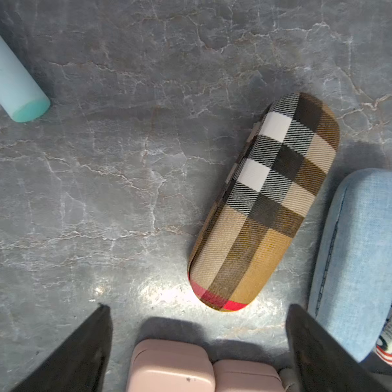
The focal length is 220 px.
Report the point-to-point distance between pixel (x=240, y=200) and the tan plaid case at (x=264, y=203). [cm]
1.5
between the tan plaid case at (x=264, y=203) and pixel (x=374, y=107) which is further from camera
pixel (x=374, y=107)
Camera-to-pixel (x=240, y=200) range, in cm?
14.7
